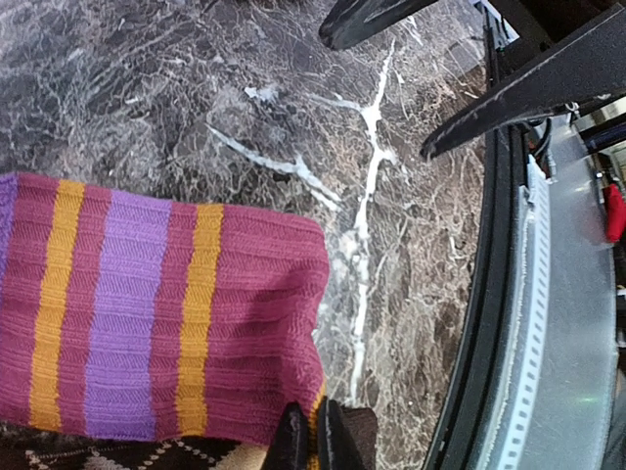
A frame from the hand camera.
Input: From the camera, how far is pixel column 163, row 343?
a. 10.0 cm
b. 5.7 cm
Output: a. 10.0 cm
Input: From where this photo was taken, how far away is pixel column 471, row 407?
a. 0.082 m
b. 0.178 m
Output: b. 0.178 m
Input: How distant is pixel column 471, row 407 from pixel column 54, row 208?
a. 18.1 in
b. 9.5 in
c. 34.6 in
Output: b. 9.5 in
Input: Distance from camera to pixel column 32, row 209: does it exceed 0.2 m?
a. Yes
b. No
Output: b. No
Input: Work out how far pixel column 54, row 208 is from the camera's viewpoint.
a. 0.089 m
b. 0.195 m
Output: a. 0.089 m
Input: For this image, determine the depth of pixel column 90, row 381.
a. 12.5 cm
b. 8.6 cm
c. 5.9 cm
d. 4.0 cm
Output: b. 8.6 cm
